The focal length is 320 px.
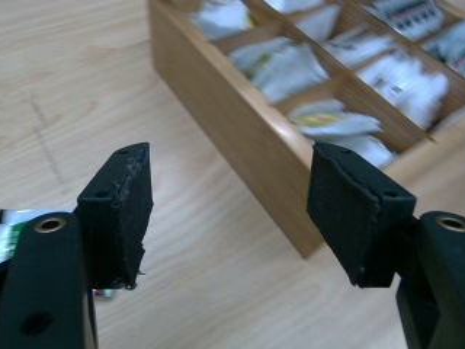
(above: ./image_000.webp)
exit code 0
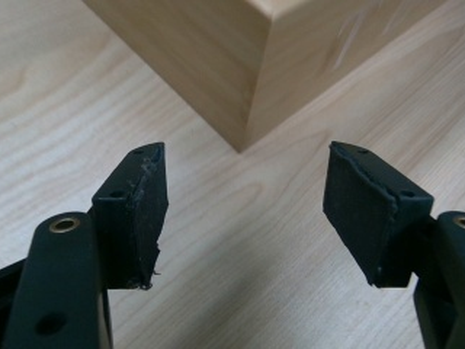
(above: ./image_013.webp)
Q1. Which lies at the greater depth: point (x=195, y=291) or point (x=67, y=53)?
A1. Point (x=67, y=53).

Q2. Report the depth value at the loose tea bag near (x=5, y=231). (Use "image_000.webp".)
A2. 0.201 m.

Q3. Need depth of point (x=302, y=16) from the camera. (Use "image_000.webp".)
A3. 0.260 m.

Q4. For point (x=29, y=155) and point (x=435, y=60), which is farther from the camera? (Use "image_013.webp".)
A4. Point (x=435, y=60).

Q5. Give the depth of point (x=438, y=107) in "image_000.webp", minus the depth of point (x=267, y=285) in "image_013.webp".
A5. 0.114 m.

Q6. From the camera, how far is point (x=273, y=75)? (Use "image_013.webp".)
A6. 0.118 m.

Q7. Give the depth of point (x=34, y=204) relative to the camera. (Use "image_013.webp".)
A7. 0.132 m.

